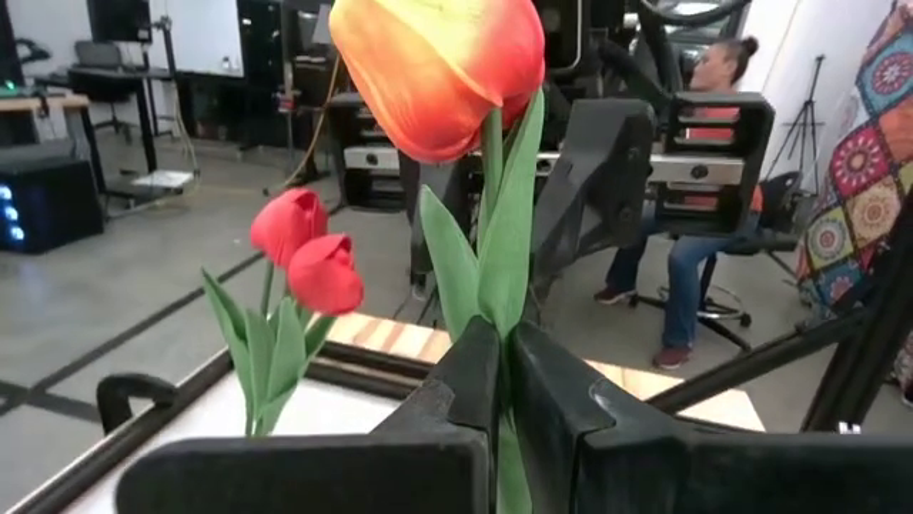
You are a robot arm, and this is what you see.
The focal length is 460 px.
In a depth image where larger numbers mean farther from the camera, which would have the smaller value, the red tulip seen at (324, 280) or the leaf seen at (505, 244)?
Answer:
the leaf
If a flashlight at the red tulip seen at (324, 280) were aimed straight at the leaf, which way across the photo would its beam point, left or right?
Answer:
right
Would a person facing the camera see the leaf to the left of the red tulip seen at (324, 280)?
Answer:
yes
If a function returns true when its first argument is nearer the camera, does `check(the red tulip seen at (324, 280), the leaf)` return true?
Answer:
no
